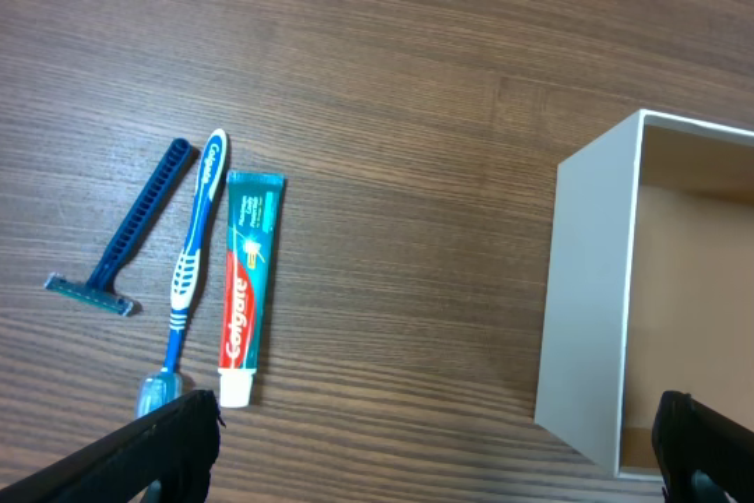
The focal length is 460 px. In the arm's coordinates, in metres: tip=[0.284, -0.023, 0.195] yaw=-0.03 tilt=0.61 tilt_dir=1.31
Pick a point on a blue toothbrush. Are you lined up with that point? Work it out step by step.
Blue toothbrush: pixel (161, 386)
Going straight down, the gripper lands at: (386, 344)
Offset right in the image: about -0.130 m
Offset up in the image: about -0.023 m
Image right, in the arm's axes = (cos(yaw), sin(yaw)) = (cos(-0.03), sin(-0.03)) = (1.000, -0.030)
Image up, in the arm's axes = (-sin(yaw), cos(yaw)) = (0.030, 1.000)
Move = offset right * image right + offset up * image up = -0.130 * (1.000, -0.030) + (-0.023) * (0.030, 1.000) = (-0.131, -0.019) m
Target = tip + move = (0.284, -0.023) + (-0.131, -0.019) = (0.153, -0.042) m
Distance to move = sqrt((-0.131)^2 + (-0.019)^2) = 0.132 m
Lined up (within 0.02 m)? 0.132 >= 0.02, so no
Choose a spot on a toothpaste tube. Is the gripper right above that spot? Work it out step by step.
Toothpaste tube: pixel (253, 187)
Going straight down, the gripper lands at: (386, 344)
Offset right in the image: about -0.087 m
Offset up in the image: about 0.098 m
Image right, in the arm's axes = (cos(yaw), sin(yaw)) = (cos(-0.03), sin(-0.03)) = (1.000, -0.030)
Image up, in the arm's axes = (-sin(yaw), cos(yaw)) = (0.030, 1.000)
Move = offset right * image right + offset up * image up = -0.087 * (1.000, -0.030) + 0.098 * (0.030, 1.000) = (-0.084, 0.101) m
Target = tip + move = (0.284, -0.023) + (-0.084, 0.101) = (0.200, 0.078) m
Distance to move = sqrt((-0.084)^2 + 0.101^2) = 0.131 m
Lined up (within 0.02 m)? 0.131 >= 0.02, so no
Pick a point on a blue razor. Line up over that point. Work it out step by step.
Blue razor: pixel (92, 292)
Going straight down, the gripper lands at: (386, 344)
Offset right in the image: about -0.169 m
Offset up in the image: about 0.030 m
Image right, in the arm's axes = (cos(yaw), sin(yaw)) = (cos(-0.03), sin(-0.03)) = (1.000, -0.030)
Image up, in the arm's axes = (-sin(yaw), cos(yaw)) = (0.030, 1.000)
Move = offset right * image right + offset up * image up = -0.169 * (1.000, -0.030) + 0.030 * (0.030, 1.000) = (-0.168, 0.035) m
Target = tip + move = (0.284, -0.023) + (-0.168, 0.035) = (0.116, 0.012) m
Distance to move = sqrt((-0.168)^2 + 0.035^2) = 0.172 m
Lined up already (within 0.02 m)? 0.172 >= 0.02, so no
